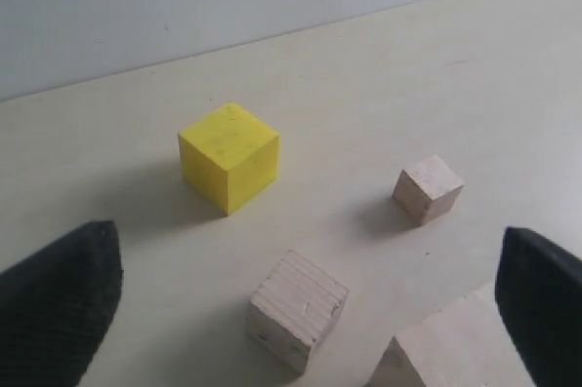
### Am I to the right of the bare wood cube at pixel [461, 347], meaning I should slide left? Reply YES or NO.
NO

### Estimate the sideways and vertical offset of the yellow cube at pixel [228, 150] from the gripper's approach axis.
To line the gripper up with the yellow cube at pixel [228, 150] in its own frame, it should move 6.7 centimeters to the left and 7.7 centimeters down.

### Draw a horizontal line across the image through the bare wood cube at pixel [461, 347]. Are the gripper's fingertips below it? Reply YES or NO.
NO.

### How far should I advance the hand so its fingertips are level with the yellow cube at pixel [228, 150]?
Estimated 25.4 centimeters.

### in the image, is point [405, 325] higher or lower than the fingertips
Point [405, 325] is lower in the image.

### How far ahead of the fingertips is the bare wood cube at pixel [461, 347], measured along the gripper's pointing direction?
It's 11.4 centimeters.

